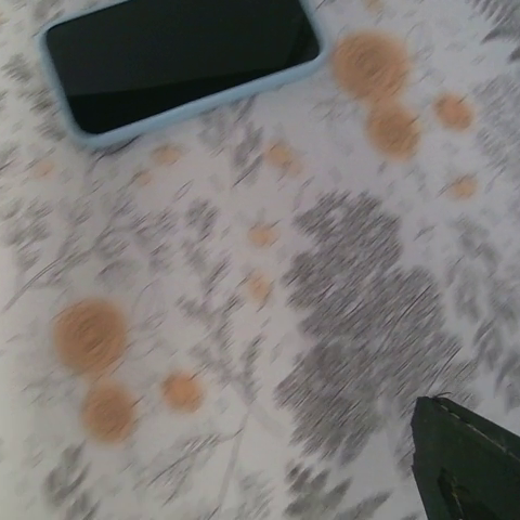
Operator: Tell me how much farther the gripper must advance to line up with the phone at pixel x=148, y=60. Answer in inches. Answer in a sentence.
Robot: The phone at pixel x=148, y=60 lies ahead of the gripper tips, along the gripper axis, by 8.0 inches.
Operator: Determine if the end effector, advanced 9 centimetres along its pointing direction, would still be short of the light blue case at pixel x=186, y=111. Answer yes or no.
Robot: yes
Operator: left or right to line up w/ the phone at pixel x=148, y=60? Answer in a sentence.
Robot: From the hand's current position, the phone at pixel x=148, y=60 is to the left.
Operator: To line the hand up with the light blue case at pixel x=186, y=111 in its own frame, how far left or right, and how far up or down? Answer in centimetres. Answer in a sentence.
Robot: The sideways and vertical offset from the gripper's axis to the light blue case at pixel x=186, y=111 is 1.1 centimetres left and 3.9 centimetres up.
